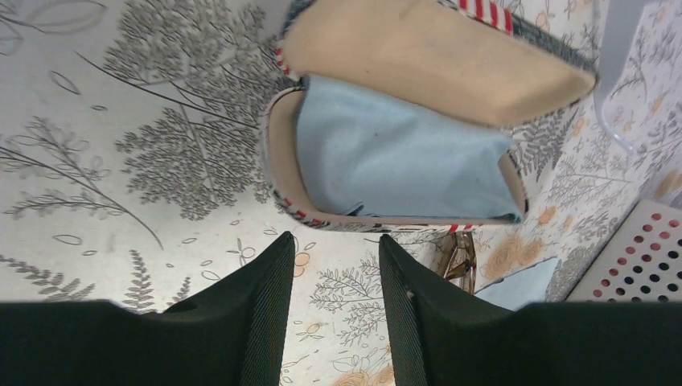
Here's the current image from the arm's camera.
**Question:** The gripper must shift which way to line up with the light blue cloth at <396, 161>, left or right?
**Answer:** right

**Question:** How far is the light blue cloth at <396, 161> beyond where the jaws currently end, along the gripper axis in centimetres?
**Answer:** roughly 3.9 cm

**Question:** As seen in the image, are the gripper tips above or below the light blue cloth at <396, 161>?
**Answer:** below

